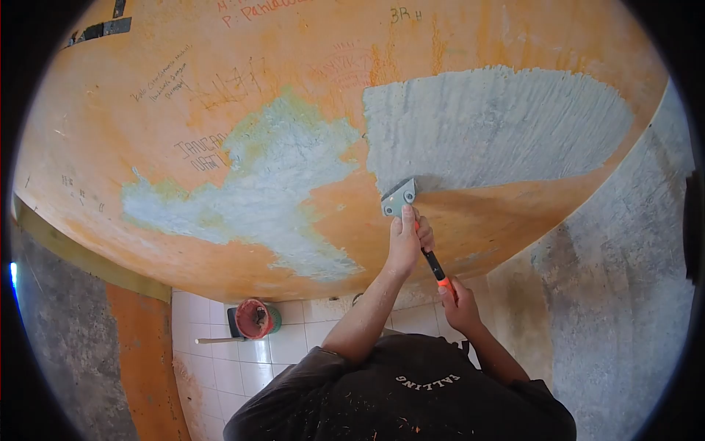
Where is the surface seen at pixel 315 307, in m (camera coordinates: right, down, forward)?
(-0.294, 0.565, 1.522)

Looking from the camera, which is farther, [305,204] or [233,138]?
[305,204]

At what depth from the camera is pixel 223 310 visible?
5.124ft

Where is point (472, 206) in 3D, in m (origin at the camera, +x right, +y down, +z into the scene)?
(0.287, -0.052, 0.506)

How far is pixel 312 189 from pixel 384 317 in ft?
0.886

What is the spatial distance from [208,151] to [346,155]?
0.206 metres

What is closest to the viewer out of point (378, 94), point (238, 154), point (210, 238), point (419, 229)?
point (378, 94)

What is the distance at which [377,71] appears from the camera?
0.644ft

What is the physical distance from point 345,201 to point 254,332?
1415mm

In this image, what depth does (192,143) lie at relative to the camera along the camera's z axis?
0.239 m

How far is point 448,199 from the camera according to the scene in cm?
45.7

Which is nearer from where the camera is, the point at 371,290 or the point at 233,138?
the point at 233,138

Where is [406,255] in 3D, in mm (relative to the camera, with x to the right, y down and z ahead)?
(87, 48, 384)

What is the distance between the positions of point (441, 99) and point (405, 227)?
0.727ft

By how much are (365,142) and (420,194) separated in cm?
18.5

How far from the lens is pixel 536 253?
895mm

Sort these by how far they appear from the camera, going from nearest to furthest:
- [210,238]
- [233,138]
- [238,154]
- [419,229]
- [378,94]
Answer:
[378,94] < [233,138] < [238,154] < [419,229] < [210,238]

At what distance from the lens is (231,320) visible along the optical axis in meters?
1.490

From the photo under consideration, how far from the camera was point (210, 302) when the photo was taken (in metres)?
1.631

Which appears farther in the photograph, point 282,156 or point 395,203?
point 395,203

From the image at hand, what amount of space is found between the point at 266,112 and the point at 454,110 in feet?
0.776

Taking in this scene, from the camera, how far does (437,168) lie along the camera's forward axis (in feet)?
1.189

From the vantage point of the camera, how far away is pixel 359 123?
0.863ft
